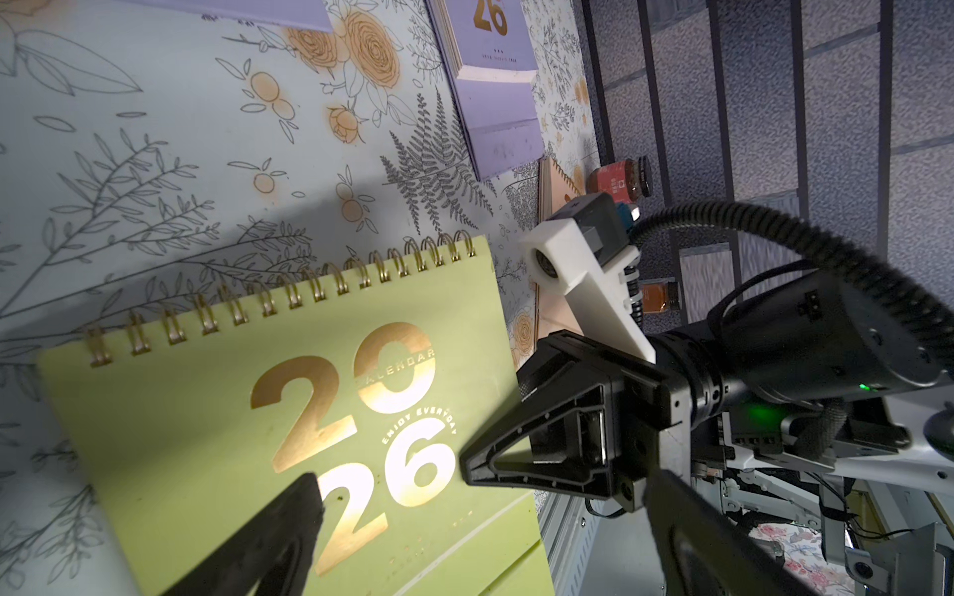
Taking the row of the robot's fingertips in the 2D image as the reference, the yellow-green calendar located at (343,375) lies above it.
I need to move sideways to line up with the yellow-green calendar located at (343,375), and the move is 0.05 meters left.
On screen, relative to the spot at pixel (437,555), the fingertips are higher.
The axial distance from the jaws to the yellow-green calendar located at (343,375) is 0.04 meters.
